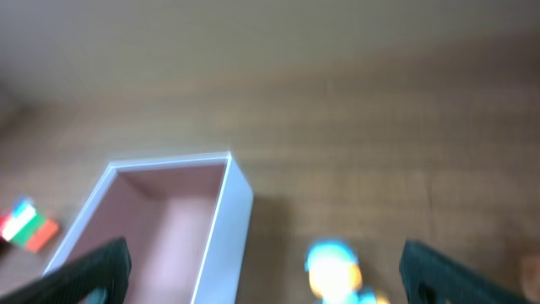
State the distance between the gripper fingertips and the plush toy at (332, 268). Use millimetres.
192 mm
